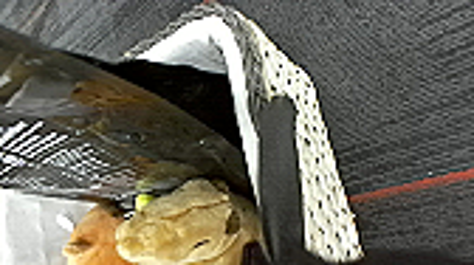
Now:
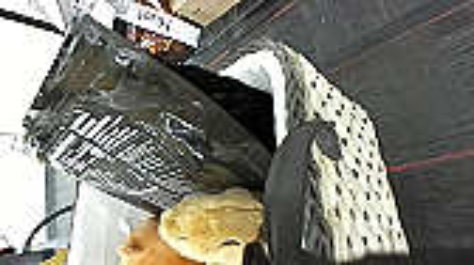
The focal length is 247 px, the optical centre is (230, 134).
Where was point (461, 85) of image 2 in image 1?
[407, 85]
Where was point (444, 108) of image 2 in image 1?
[386, 118]
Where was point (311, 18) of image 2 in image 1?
out of view
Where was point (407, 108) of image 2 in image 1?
[337, 117]
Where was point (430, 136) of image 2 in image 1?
[368, 160]
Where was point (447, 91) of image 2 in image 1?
[388, 93]
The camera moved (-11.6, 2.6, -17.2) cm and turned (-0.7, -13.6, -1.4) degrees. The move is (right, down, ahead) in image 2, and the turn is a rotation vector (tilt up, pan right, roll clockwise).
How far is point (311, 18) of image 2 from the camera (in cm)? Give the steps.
In image 1: out of view, so can't triangulate
Depth by eye ≈ 54.4 cm
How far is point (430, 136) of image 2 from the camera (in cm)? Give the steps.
In image 1: (368, 160)
Lens distortion: small
With the camera's turn undone = (368, 160) rotated by (0.7, 13.6, 1.4) degrees = (458, 166)
Shift in y = 166 - 136 = 30 px
Pixels from centre = 166 - 134 = 32 px
Depth = (focal length · move down - pixels from centre · move ahead) / shift = (247 · 2.6 - 32 · (-17.2)) / 30 = (642.2 - (-550.4)) / 30 = 1192.6 / 30 = 39.8 cm
